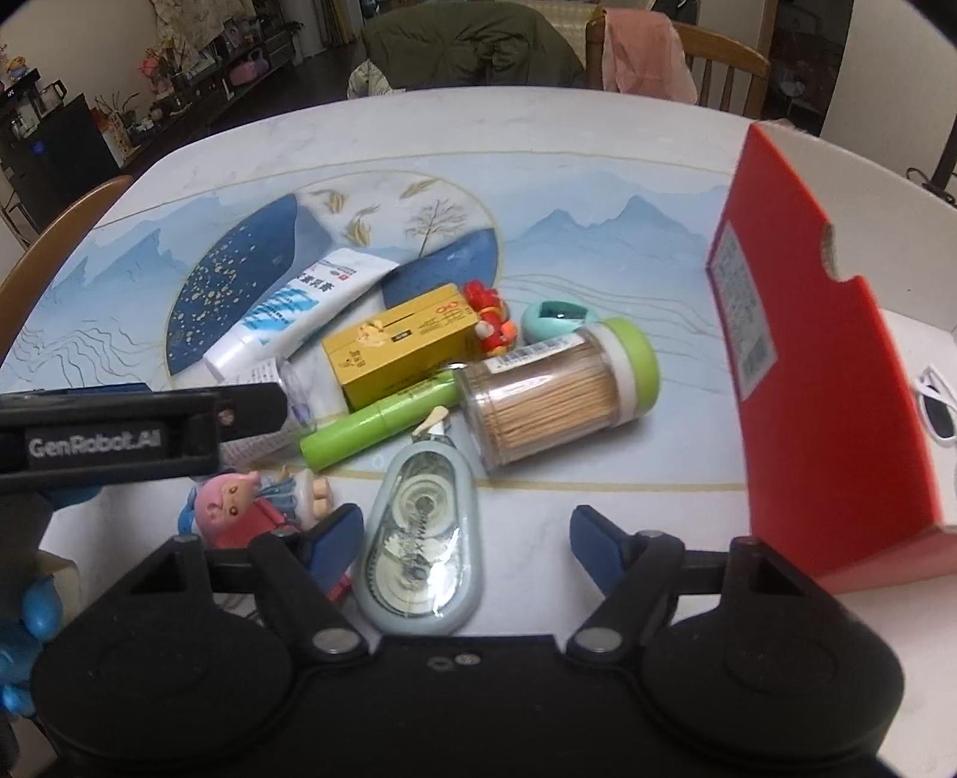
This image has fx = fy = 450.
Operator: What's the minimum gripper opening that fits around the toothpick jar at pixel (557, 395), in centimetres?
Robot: 4 cm
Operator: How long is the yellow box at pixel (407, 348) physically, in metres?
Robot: 0.07 m
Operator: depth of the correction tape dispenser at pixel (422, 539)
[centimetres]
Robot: 17 cm
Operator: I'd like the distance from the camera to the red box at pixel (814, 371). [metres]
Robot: 0.13 m
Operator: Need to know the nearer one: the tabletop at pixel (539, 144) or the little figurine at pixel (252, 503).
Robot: the little figurine
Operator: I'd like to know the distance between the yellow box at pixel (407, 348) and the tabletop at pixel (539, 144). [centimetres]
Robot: 27 cm
